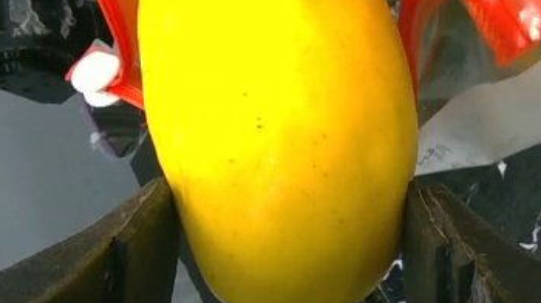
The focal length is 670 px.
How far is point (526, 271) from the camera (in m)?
0.092
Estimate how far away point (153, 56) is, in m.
0.133
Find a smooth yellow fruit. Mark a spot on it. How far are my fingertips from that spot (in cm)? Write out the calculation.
Where the fingertips would meet: pixel (292, 194), depth ≈ 14.9 cm
Smooth yellow fruit: pixel (275, 79), depth ≈ 12.2 cm
Ahead = object depth − fingertip depth = 12.2 − 14.9 = -2.7 cm
Right of the fingertips ≈ -0.2 cm
Down from the fingertips ≈ -2.4 cm
Straight-line distance = √(ahead² + right² + down²) = √((-2.7)² + (-0.2)² + (-2.4)²) = 3.6 cm
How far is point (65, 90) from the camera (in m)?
0.423
